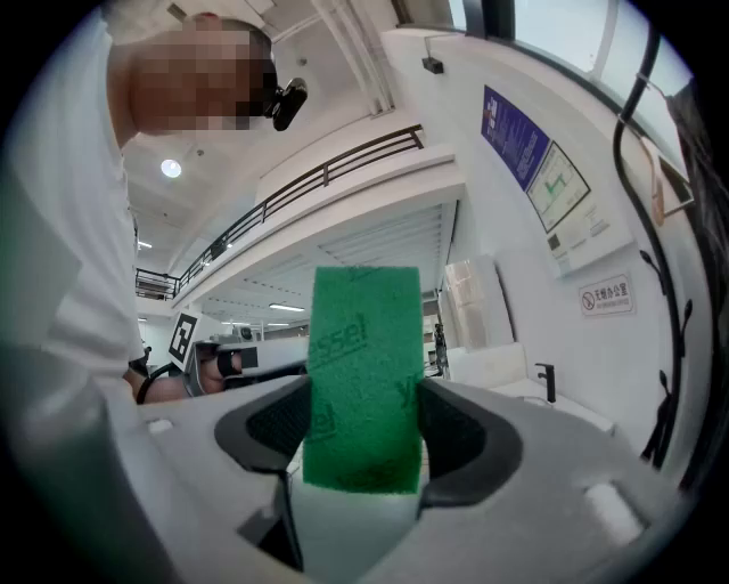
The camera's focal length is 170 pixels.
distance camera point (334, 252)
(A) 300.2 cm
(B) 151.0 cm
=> (A)
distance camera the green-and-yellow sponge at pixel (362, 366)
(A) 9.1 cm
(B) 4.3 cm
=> (A)
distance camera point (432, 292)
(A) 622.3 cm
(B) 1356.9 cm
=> (A)
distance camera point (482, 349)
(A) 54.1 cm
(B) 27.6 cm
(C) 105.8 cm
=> (C)
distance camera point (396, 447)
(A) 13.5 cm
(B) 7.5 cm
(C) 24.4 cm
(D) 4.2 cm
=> (B)
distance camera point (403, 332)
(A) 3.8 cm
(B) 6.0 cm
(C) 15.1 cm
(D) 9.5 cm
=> (D)
